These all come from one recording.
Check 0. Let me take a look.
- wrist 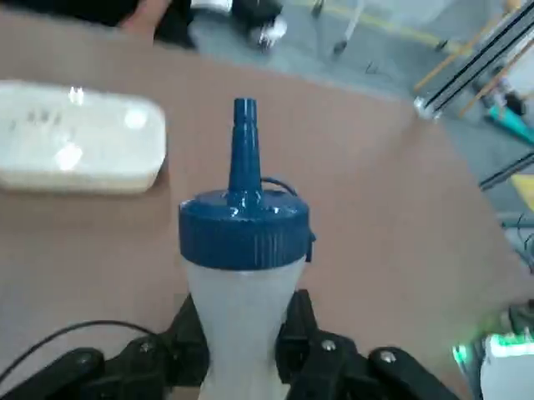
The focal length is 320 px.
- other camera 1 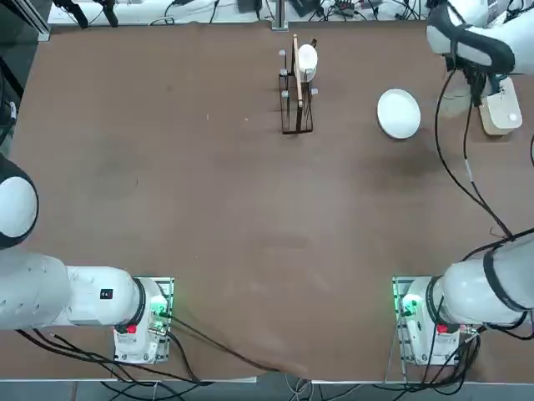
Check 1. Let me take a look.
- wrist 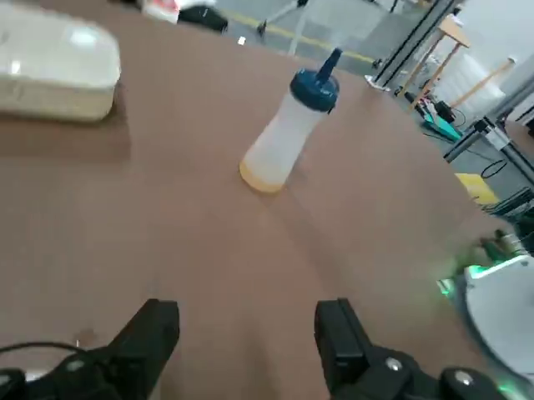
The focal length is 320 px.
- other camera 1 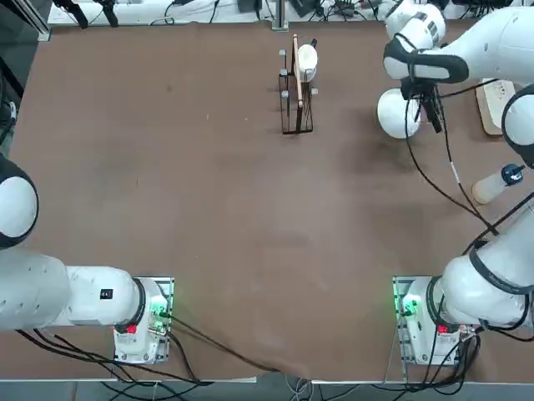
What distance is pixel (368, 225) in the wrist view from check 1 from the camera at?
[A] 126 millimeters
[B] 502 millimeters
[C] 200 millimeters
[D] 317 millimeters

B

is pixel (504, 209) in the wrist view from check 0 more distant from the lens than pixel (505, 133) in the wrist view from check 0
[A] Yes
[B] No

B

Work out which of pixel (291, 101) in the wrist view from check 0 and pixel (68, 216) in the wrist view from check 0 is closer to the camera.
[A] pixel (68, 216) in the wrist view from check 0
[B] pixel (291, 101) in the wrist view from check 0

A

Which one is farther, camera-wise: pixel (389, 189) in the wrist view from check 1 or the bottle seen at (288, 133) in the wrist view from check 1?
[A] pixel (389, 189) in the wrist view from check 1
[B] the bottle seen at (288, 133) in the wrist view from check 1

A

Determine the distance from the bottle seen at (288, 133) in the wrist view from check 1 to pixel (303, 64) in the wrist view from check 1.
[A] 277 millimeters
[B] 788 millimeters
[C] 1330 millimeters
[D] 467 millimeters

D

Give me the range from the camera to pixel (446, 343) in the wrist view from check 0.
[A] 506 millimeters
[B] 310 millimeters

A

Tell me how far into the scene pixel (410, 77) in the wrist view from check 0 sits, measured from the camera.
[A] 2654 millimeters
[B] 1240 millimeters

A

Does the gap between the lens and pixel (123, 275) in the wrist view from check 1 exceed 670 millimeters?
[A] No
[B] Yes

A

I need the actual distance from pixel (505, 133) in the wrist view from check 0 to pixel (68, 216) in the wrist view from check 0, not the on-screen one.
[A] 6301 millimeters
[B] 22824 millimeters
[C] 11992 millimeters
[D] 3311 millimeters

D

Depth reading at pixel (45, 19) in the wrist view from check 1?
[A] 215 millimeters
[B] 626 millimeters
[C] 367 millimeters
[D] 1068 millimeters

C

